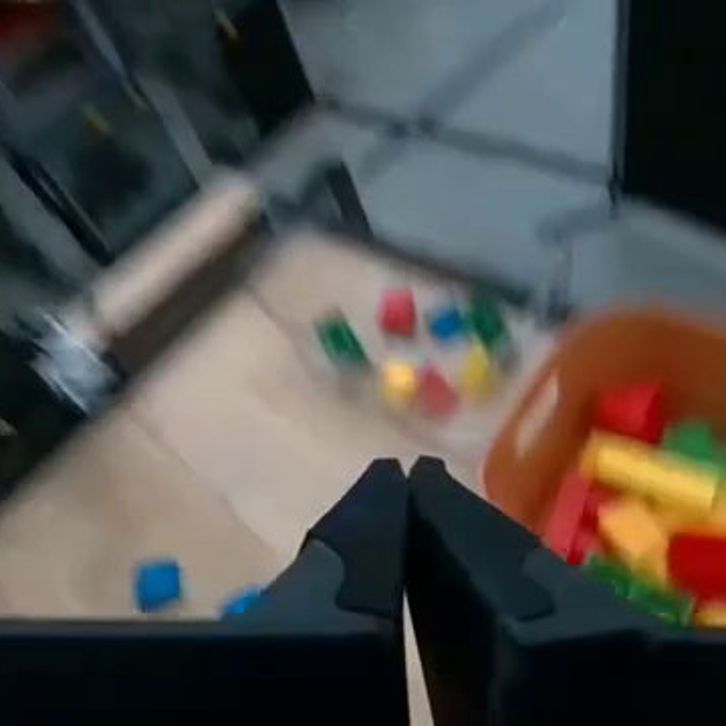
1. Determine whether the red studded block at [630, 404] is narrower than 10 cm.
yes
2. I need to know which is nearer the camera, the red studded block at [630, 404] or the blue block at [160, 587].
The red studded block, I think.
